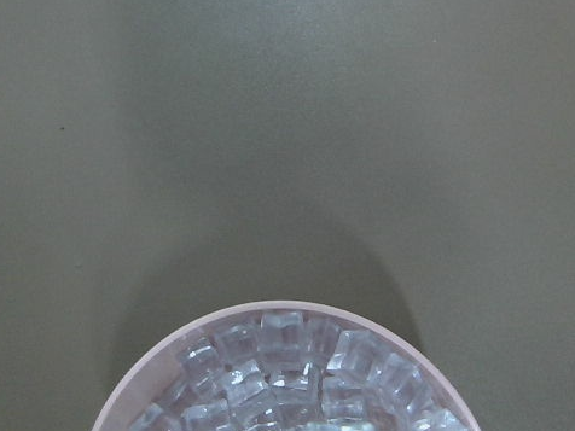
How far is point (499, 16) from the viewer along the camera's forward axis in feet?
1.183

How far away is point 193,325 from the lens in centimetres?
27.5

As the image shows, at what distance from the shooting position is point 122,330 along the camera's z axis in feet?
1.244

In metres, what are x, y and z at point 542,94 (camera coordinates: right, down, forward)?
(0.166, -0.078, 0.355)

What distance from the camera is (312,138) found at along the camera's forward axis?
37.1cm

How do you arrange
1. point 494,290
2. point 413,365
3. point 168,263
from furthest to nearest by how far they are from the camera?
1. point 168,263
2. point 494,290
3. point 413,365

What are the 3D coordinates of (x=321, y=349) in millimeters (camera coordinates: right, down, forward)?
(18, 70, 297)

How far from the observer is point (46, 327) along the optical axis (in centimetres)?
38.5

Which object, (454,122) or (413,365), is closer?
(413,365)

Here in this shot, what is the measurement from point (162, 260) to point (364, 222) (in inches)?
5.39

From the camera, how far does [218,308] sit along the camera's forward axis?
37.3cm

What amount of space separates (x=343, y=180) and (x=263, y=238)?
0.214ft

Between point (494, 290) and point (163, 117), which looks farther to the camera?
point (163, 117)

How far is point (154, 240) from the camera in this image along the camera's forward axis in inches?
14.95

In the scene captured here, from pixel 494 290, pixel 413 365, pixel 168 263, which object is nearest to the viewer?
pixel 413 365

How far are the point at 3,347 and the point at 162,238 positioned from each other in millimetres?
132

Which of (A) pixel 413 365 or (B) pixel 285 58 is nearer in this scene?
(A) pixel 413 365

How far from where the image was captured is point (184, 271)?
1.235 ft

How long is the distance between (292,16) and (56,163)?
0.193 meters

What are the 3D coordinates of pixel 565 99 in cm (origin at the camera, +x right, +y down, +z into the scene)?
(18.0, -7.5, 35.4)

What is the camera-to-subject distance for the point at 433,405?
28.2cm

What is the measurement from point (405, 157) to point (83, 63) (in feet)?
0.763

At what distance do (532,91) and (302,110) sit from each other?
0.492ft
